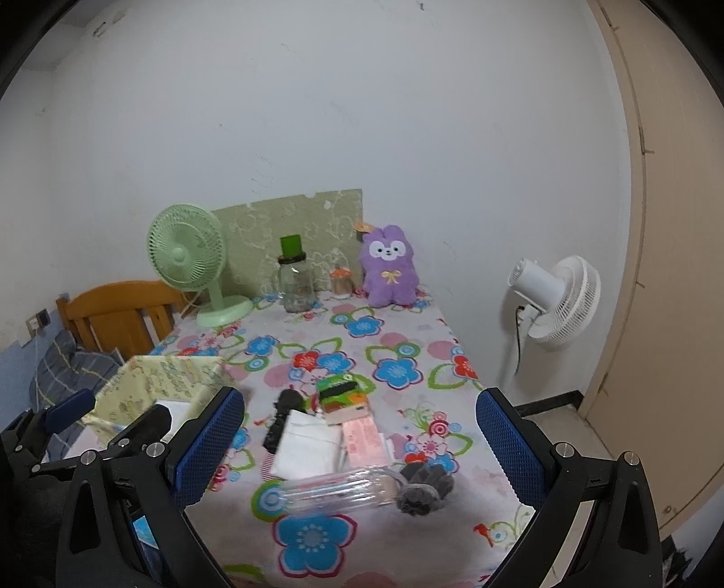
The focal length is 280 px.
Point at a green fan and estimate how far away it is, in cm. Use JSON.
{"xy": [184, 244], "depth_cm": 51.7}
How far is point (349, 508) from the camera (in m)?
0.235
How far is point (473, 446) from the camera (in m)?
0.291
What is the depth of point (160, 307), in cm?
79.1
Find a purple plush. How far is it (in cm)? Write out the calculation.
Pixel: (385, 256)
Opposite edges: (364, 269), (412, 263)
Apparent span = sqrt((412 - 364)**2 + (269 - 263)**2) = 48 px
Real span ~ 12.2 cm
Depth = focal length * real span / apparent span = 280 * 12.2 / 48 = 71.2 cm
